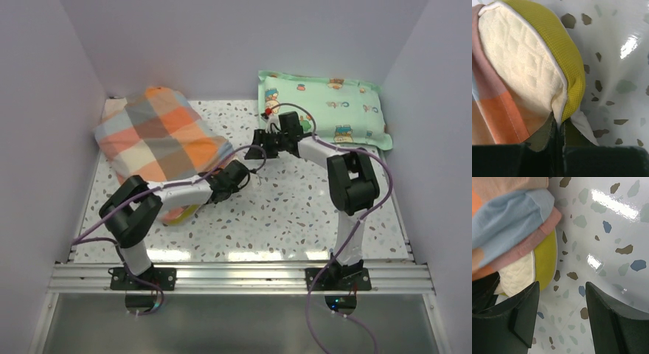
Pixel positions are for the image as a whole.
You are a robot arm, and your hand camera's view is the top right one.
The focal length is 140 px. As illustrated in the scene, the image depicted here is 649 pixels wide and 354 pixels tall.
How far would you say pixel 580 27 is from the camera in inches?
5.54

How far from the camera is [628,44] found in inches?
4.64

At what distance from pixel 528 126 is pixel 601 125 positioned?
0.090 metres

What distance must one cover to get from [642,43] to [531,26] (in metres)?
0.087

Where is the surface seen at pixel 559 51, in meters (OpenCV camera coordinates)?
(-0.001, -0.027, 0.106)

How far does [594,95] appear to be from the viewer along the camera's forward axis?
0.164 meters

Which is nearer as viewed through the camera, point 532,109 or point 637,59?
point 637,59

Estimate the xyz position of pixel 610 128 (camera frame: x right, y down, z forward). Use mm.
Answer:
(61, 49, 170)

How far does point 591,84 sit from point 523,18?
0.310 ft

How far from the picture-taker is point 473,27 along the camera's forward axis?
134 mm

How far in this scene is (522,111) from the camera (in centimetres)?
14.6

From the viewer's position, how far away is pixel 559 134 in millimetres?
93

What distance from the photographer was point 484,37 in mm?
132

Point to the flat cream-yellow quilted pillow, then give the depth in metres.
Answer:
(519,62), 0.122 metres

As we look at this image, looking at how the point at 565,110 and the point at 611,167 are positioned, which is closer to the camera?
the point at 611,167

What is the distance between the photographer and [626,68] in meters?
0.128

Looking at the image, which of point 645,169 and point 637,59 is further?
point 637,59

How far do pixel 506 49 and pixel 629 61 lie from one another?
4.23 inches
